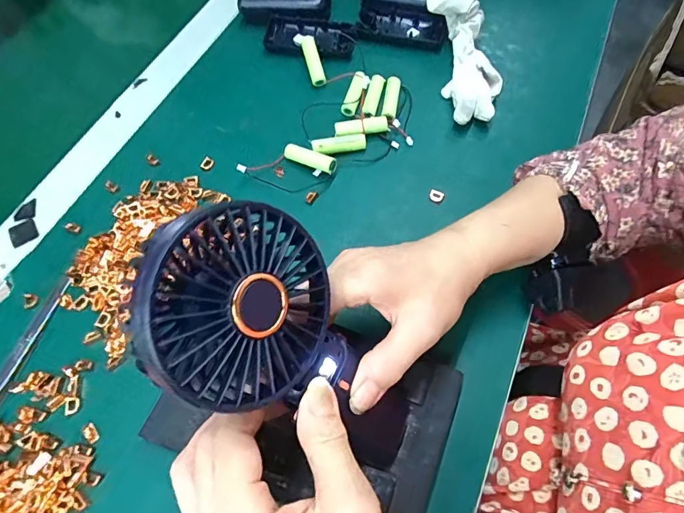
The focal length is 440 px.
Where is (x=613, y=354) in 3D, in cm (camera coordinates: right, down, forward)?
(17.0, 6.1, 25.7)

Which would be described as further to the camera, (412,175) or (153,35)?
(153,35)

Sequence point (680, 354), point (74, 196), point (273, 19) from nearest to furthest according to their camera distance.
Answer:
point (680, 354) < point (74, 196) < point (273, 19)

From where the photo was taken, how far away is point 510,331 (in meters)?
0.33

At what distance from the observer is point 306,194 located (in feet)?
1.30

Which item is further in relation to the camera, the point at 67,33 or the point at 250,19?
the point at 67,33

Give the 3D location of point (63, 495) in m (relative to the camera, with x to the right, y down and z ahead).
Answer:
(-0.177, 0.155, 0.303)

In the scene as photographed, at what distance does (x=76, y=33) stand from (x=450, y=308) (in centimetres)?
121.1

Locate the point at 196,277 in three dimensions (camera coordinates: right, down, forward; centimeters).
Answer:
(-6.0, 0.9, 19.2)

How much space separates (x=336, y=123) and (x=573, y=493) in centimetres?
35.0

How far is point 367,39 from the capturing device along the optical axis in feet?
1.57

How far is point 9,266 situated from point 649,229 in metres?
0.52

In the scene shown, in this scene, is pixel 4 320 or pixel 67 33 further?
pixel 67 33

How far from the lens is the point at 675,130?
299mm

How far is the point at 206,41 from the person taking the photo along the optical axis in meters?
0.49

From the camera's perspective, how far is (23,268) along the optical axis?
1.276ft

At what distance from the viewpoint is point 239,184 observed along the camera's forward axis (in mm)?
406

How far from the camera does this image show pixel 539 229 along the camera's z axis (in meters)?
0.29

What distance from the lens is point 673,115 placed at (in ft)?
1.00

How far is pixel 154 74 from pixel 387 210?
0.976 feet

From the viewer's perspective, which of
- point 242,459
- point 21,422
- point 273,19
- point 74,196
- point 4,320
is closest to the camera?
point 242,459

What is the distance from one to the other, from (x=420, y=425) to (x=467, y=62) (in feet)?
1.17

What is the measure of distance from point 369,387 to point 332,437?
0.04m
